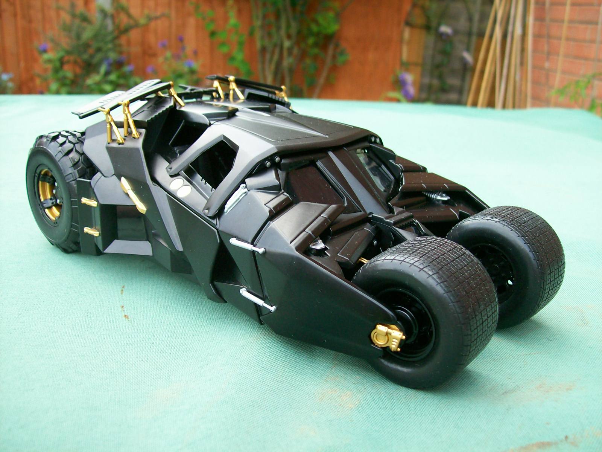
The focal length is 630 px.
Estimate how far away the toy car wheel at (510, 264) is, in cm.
28.2
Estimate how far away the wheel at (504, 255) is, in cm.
28.2
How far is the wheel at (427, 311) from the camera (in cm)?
23.8
